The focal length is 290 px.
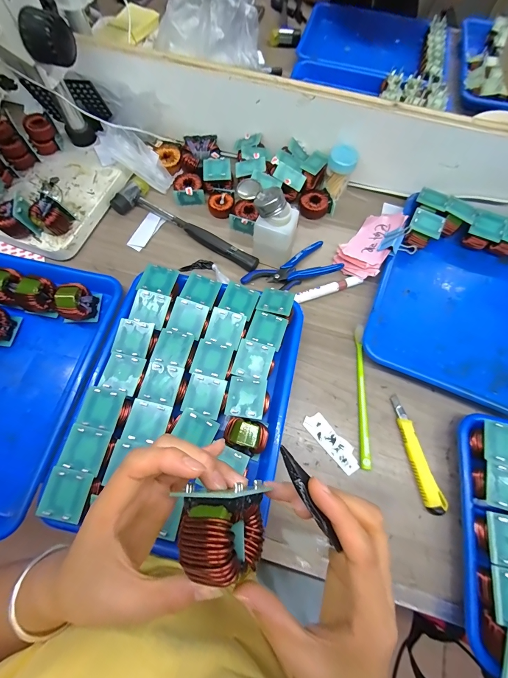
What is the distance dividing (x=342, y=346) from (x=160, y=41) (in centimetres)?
59.9

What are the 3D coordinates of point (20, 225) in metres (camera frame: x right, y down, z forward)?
(-0.343, -0.167, 0.427)

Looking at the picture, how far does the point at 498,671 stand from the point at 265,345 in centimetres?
37.9

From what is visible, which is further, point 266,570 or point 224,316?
point 266,570

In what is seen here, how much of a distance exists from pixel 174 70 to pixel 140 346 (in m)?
0.454

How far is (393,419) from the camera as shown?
1.268 ft

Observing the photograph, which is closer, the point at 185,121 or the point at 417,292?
the point at 417,292

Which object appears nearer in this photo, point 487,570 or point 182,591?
point 182,591

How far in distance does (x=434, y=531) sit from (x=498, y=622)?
81mm

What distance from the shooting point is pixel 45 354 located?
411 mm

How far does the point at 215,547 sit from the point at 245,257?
38.3 cm

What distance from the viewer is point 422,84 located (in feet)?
1.984

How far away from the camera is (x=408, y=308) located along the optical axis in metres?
0.449

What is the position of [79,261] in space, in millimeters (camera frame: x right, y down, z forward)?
(-282, -125, 469)

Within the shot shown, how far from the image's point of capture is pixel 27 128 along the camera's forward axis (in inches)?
18.59

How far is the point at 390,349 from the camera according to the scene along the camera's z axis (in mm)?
417

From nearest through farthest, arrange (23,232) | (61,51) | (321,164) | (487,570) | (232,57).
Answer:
(487,570), (61,51), (23,232), (321,164), (232,57)

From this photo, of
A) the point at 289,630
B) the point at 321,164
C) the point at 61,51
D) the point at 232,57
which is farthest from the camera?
the point at 232,57

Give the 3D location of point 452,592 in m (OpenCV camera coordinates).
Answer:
(0.219, 0.279, 0.320)

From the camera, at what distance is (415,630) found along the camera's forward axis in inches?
23.79

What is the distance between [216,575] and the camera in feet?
0.498

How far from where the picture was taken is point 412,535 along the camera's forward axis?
0.342 m

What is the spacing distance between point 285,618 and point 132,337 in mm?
311
